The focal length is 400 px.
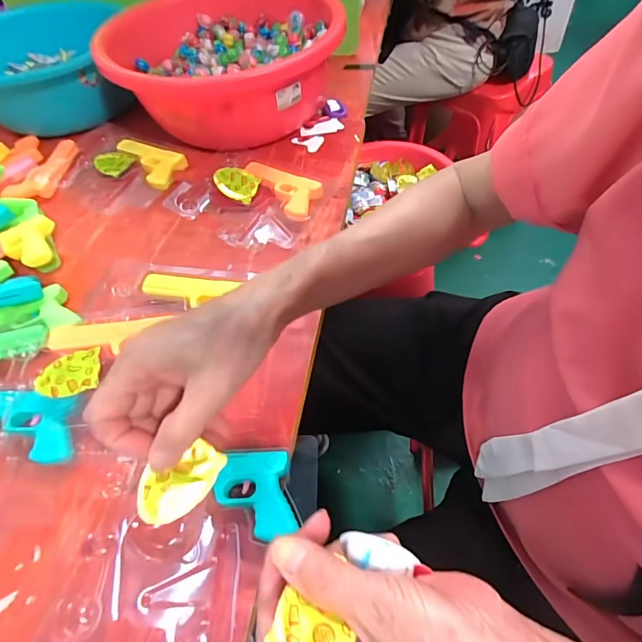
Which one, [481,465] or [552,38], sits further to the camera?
[552,38]

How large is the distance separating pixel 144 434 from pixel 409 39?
104.0 cm

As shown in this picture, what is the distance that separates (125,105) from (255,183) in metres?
0.29

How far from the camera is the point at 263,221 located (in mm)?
467

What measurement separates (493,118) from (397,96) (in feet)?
0.83

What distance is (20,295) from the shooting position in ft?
1.34

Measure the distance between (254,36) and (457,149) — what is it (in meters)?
1.10

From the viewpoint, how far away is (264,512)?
0.953 ft

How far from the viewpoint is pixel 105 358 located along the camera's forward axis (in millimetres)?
357

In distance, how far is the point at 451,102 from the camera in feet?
3.38

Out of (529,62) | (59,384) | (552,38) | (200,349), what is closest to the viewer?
(200,349)

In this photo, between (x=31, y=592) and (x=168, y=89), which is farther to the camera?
(x=168, y=89)

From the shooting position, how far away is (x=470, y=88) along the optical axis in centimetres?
96.1

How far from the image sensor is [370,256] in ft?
1.01

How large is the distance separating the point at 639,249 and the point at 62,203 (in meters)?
0.62

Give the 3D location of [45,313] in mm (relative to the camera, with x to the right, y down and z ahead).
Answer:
(-271, -8, 423)

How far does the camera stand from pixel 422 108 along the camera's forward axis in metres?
1.14

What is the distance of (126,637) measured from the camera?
0.27 meters

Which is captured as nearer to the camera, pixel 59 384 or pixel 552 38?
pixel 59 384

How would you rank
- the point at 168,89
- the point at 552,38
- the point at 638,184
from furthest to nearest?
the point at 552,38
the point at 168,89
the point at 638,184

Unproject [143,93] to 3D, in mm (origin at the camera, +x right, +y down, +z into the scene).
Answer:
(-202, -263, 477)

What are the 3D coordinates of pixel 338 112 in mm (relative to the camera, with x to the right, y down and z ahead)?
(28, -305, 579)

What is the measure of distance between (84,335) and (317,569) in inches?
11.34
